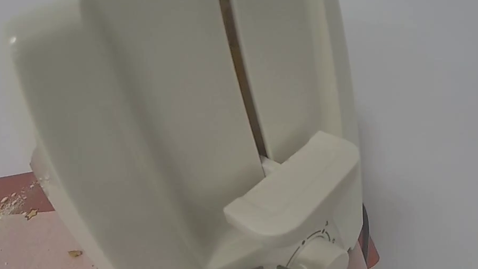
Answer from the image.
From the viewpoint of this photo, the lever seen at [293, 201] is 8.2 centimeters away.
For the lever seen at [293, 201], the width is 2.5 centimeters.
